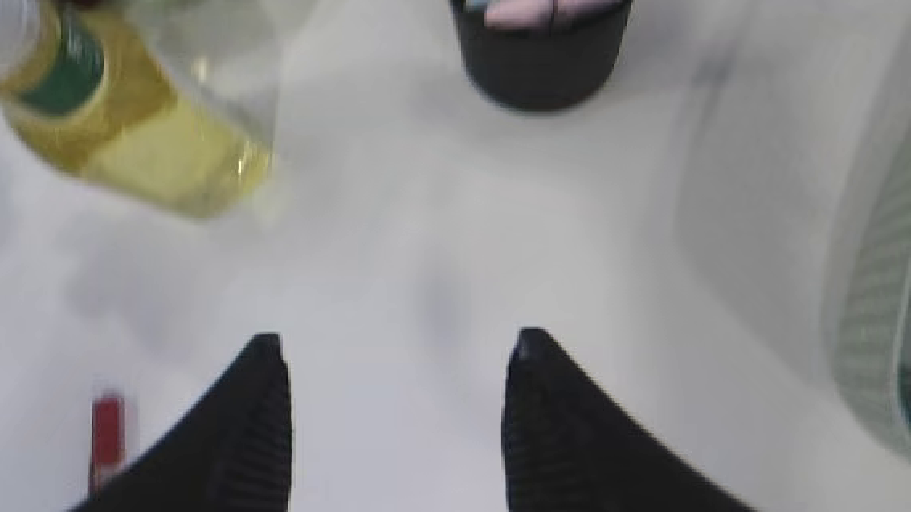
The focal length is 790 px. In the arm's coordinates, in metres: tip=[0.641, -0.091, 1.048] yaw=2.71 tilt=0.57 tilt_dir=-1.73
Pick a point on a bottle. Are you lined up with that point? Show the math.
Bottle: pixel (81, 89)
Where the gripper would land: (474, 306)
Gap right in the picture ≈ -0.128 m
Gap up in the picture ≈ 0.079 m
Picture right, in the arm's axes = (cos(yaw), sin(yaw)) = (cos(2.71), sin(2.71)) = (-0.908, 0.418)
Picture up, in the arm's axes = (-sin(yaw), cos(yaw)) = (-0.418, -0.908)
Move = gap right · picture right + gap up · picture up = -0.128 · (-0.908, 0.418) + 0.079 · (-0.418, -0.908) = (0.083, -0.125) m
Goal = tip + move = (0.641, -0.091) + (0.083, -0.125) = (0.724, -0.216) m
Length of the move = √(0.083² + (-0.125)²) = 0.150 m
Lined up (within 0.02 m)? 0.150 ≥ 0.02, so no
